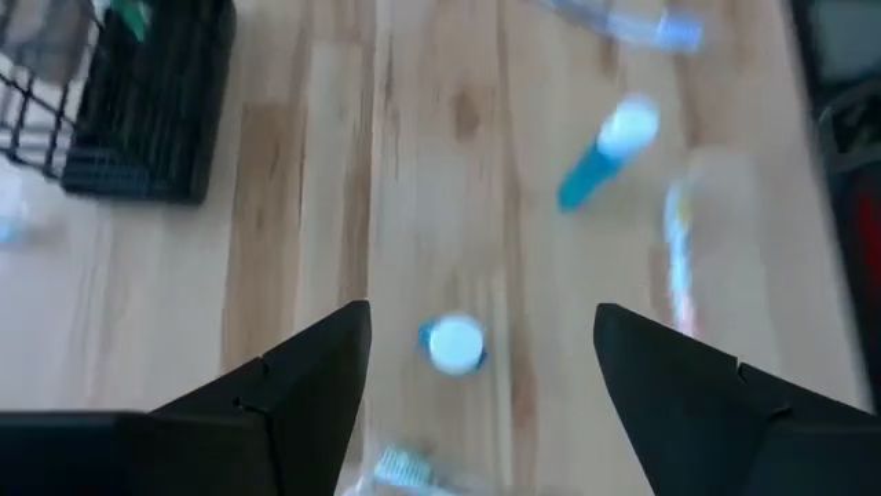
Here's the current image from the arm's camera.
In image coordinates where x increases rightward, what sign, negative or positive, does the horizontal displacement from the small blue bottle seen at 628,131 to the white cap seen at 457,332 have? Negative
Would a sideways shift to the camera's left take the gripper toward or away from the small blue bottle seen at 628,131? Away from
